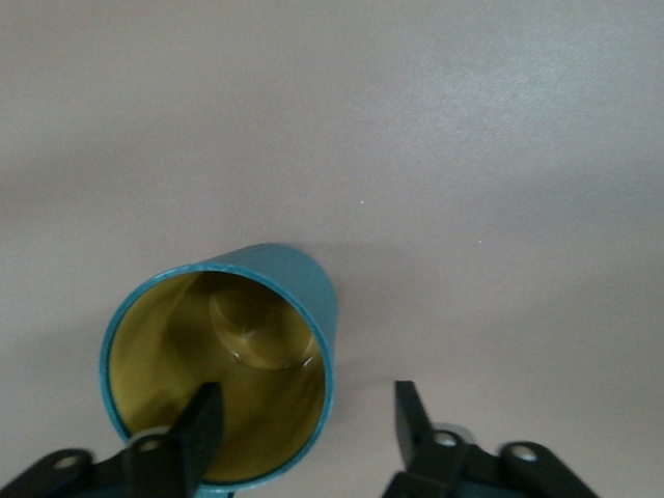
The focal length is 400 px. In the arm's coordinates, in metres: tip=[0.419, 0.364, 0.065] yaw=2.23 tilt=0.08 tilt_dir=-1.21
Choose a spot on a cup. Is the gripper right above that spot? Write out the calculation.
Cup: at (277, 355)
Going straight down, the gripper lands at: (310, 388)
Error right in the picture ≈ -0.025 m
Error up in the picture ≈ -0.002 m
Picture right, in the arm's axes = (cos(yaw), sin(yaw)) = (cos(2.23), sin(2.23)) = (-0.612, 0.790)
Picture up, in the arm's axes = (-sin(yaw), cos(yaw)) = (-0.790, -0.612)
Move = error right × picture right + error up × picture up = -0.025 × (-0.612, 0.790) + (-0.002) × (-0.790, -0.612) = (0.017, -0.019) m
New position = tip + move = (0.419, 0.364) + (0.017, -0.019) = (0.436, 0.345) m
Length of the move = √(0.017² + (-0.019)²) = 0.025 m
Lined up (within 0.02 m)? 0.025 ≥ 0.02, so no
